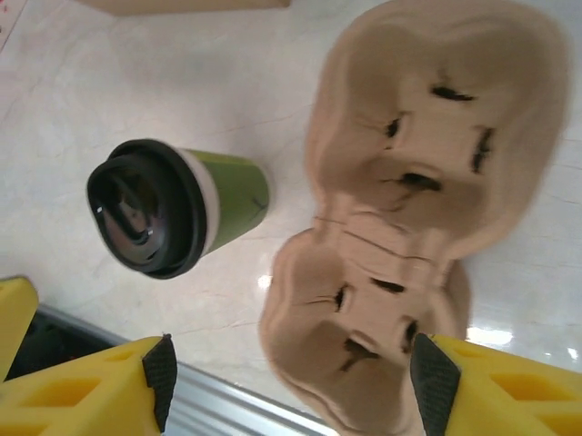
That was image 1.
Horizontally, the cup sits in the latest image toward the left.
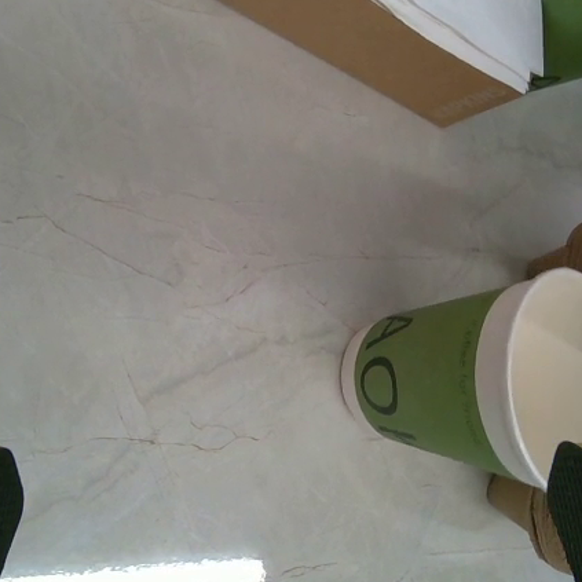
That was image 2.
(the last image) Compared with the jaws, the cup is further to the right in the image.
